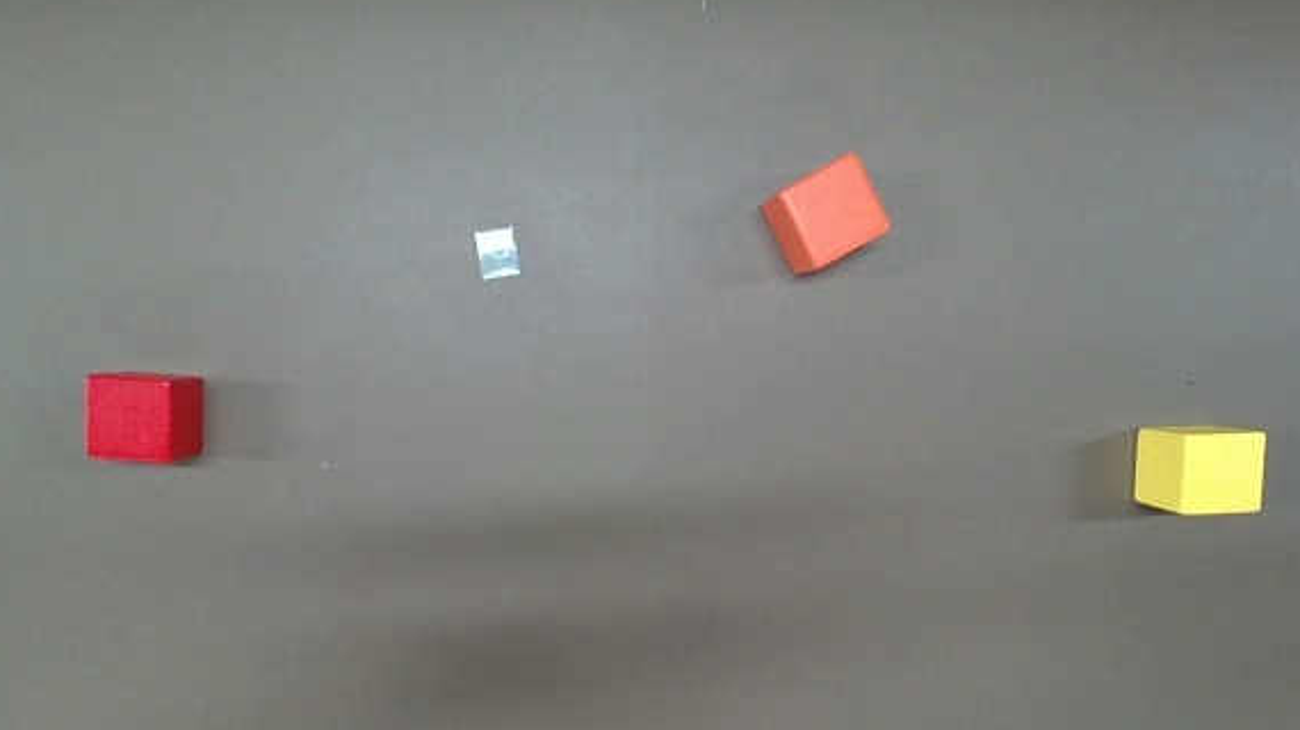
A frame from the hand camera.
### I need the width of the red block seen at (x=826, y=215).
5.8cm.

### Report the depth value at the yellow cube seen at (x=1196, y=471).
52.5cm.

